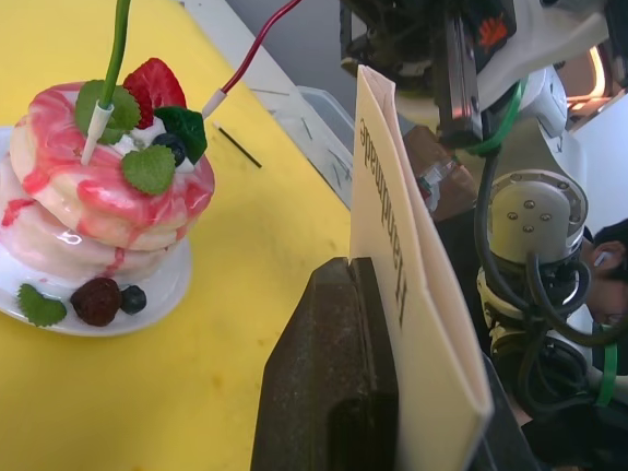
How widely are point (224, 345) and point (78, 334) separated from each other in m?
0.08

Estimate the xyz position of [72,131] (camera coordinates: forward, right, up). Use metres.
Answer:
(0.165, -0.092, 0.039)

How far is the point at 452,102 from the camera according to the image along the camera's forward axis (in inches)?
5.07

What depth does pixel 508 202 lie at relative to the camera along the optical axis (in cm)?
24.4

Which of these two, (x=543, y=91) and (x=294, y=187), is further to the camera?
(x=294, y=187)

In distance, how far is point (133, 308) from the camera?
198 mm

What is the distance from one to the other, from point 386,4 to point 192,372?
184 mm

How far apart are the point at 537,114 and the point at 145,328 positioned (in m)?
0.23

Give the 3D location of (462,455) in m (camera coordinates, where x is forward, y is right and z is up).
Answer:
(0.049, 0.017, -0.025)

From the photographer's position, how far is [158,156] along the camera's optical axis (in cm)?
16.7

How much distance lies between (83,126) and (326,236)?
0.924 feet

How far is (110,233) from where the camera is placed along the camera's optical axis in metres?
0.17

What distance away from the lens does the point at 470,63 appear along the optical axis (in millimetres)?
137

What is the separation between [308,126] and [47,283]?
1.603ft

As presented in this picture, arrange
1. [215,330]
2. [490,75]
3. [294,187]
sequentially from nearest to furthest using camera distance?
1. [490,75]
2. [215,330]
3. [294,187]

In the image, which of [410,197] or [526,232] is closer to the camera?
[410,197]

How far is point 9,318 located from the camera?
0.17 metres

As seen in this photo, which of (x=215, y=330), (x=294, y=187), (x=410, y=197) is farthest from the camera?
(x=294, y=187)

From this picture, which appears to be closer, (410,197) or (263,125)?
(410,197)

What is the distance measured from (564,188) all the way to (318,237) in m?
0.23

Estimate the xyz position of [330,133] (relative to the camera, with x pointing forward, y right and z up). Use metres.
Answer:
(0.674, 0.026, 0.158)

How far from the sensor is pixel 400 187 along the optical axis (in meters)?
0.06

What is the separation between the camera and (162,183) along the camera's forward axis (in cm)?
16.8
